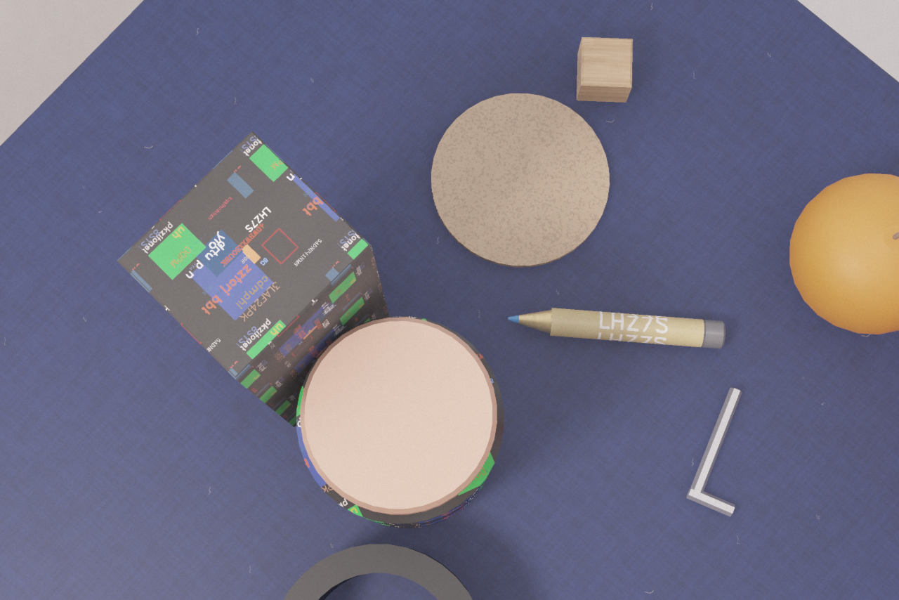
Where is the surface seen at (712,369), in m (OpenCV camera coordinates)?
(0.136, 0.036, 0.715)

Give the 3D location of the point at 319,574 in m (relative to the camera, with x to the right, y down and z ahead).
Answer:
(-0.061, 0.129, 0.649)

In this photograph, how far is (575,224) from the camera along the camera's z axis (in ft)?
2.377

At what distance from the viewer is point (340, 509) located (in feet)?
2.302

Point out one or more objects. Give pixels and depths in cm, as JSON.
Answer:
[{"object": "box", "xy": [259, 272], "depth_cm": 52.1}, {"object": "hex key", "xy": [711, 456], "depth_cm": 70.1}]

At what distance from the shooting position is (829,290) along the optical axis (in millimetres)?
666

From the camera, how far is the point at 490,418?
0.576 m

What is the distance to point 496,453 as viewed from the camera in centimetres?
59.3

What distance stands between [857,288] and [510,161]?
0.190 metres

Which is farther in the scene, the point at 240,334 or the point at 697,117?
the point at 697,117

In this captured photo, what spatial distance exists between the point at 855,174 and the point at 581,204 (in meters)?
0.147

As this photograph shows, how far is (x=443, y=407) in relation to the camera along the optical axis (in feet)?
1.892

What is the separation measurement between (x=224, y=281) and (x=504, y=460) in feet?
0.770

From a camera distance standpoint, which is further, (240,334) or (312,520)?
(312,520)

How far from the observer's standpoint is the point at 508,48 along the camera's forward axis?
0.746 meters

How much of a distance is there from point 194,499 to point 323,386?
16.0cm

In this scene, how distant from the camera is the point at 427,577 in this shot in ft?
2.127

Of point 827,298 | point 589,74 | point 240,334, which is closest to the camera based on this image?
point 240,334
